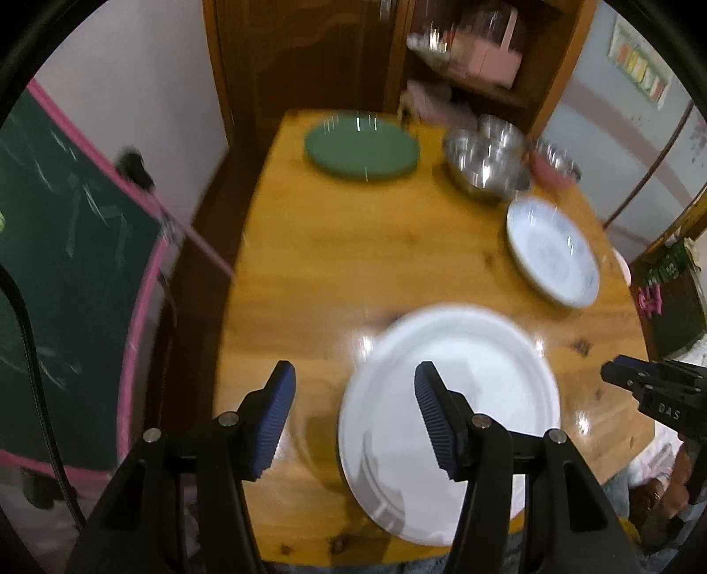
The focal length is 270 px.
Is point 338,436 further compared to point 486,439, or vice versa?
point 338,436

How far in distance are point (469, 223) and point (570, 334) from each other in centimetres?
20.6

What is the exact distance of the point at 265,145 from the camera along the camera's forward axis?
52.98 inches

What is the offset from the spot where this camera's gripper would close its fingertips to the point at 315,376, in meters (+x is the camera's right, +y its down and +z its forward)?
(-0.033, 0.035, 0.106)

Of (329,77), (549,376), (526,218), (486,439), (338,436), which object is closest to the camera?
(486,439)

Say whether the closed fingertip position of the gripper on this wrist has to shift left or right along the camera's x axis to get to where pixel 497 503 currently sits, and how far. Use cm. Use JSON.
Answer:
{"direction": "right", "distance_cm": 3.4}

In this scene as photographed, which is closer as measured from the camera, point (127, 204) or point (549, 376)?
point (549, 376)

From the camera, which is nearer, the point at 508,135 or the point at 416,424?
the point at 416,424

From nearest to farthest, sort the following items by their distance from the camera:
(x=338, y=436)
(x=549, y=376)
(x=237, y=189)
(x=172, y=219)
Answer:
(x=338, y=436) → (x=549, y=376) → (x=172, y=219) → (x=237, y=189)

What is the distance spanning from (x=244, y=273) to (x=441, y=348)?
21.7 centimetres

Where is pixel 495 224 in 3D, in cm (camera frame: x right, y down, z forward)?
(20.2, -10.6, 33.7)

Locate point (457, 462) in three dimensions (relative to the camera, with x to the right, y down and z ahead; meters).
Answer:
(0.030, 0.047, 0.063)

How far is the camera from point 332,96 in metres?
1.09

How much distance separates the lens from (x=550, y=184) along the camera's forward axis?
381 millimetres

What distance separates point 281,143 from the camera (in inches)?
15.20

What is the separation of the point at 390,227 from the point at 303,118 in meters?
0.31

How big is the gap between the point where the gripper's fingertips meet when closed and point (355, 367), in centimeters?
11.5

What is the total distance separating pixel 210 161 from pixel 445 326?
4.575 feet

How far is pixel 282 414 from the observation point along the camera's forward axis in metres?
0.10

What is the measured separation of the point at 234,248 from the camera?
42.61 inches

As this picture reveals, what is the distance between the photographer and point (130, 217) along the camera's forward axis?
355mm

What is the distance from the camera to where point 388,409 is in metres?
0.22

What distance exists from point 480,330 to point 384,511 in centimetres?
19.0

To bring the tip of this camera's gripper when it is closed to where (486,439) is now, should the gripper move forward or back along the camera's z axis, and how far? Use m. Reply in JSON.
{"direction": "back", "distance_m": 0.066}

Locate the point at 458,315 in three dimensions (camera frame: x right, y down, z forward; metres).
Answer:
(0.103, 0.016, 0.251)

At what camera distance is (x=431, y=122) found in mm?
851

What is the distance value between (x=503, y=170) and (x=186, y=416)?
112.6cm
